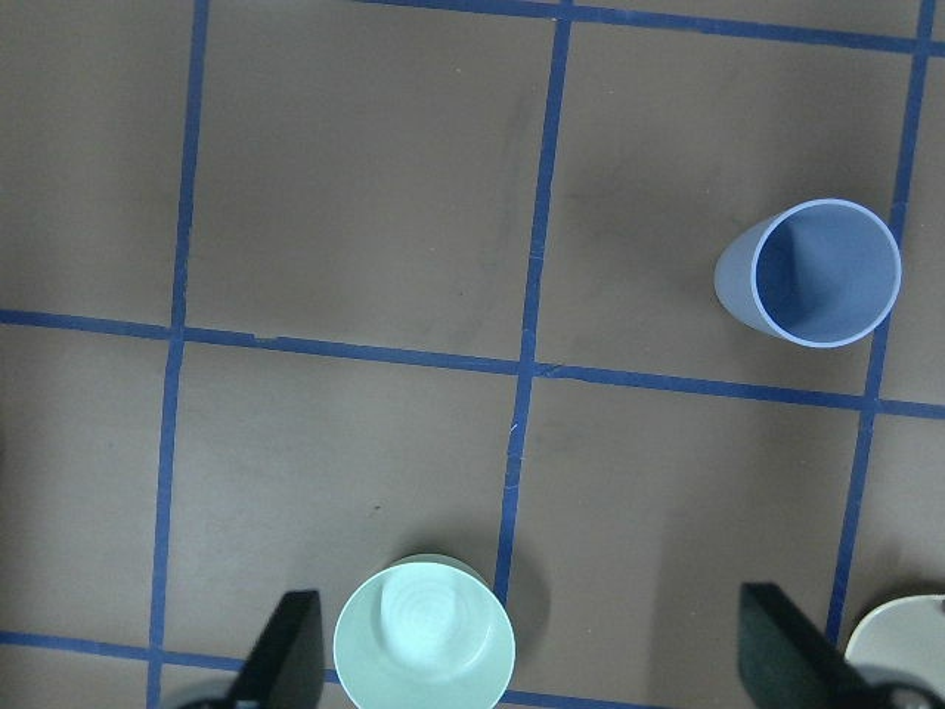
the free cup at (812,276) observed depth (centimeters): 44.0
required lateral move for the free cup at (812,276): right
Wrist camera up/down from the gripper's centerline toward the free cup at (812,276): up
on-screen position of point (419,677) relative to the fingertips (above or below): below
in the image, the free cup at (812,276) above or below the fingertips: above
